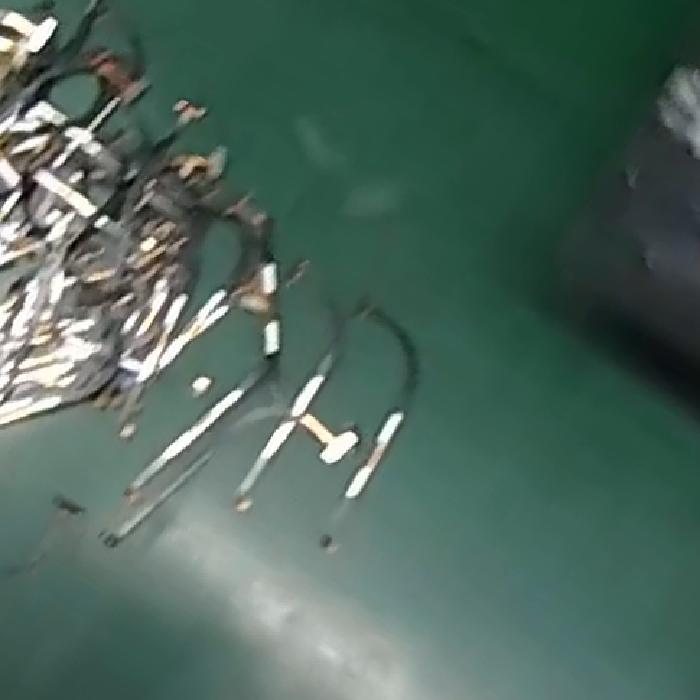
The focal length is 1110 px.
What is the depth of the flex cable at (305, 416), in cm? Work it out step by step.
Opposite edges: (363, 299), (246, 511)
Actual span ≈ 8.2 cm
Span in pixels = sqrt((363 - 246)^2 + (511 - 299)^2) = 242 px
Distance = focal length * actual span / span in pixels = 1110 * 8.2 / 242 = 37.6 cm
